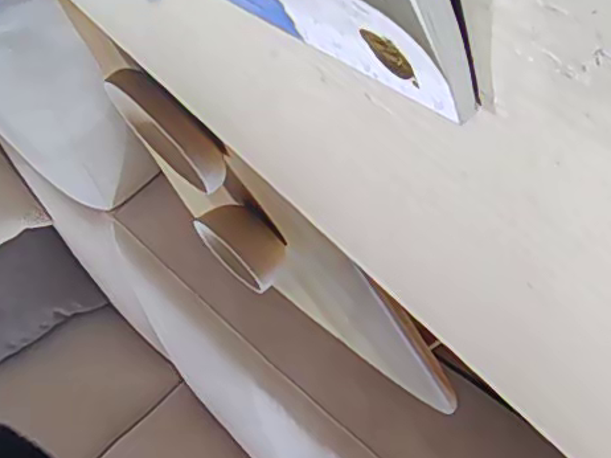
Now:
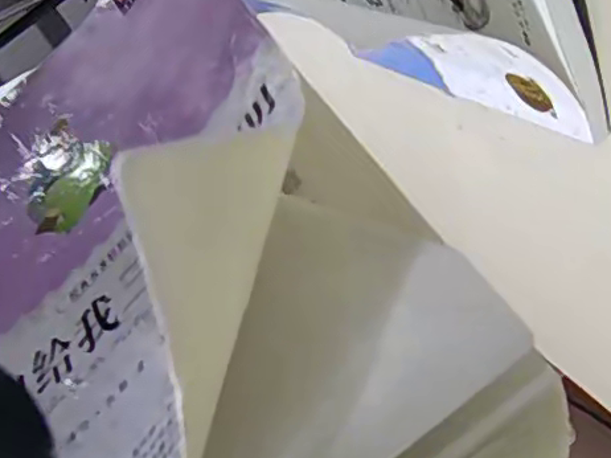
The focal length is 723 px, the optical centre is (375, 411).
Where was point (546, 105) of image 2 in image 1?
[407, 71]
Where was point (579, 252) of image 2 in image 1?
[452, 229]
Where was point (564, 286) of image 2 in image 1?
[438, 261]
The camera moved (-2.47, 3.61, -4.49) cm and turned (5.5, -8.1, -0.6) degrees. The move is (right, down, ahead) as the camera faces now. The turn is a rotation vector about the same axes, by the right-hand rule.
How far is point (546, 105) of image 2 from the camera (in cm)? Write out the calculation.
In image 1: (407, 71)
Lens distortion: small
Without the rotation = (407, 71) rotated by (-5.5, 8.1, 0.6) degrees = (511, 149)
Disparity in y = 149 - 105 = 44 px
Pixels from centre = 149 - 411 = -262 px
Depth = (focal length * move down - pixels from centre * move ahead) / disparity = (723 * 3.61 - (-262) * (-4.49)) / 44 = (2610.03 - 1176.38) / 44 = 1433.65 / 44 = 32.6 cm
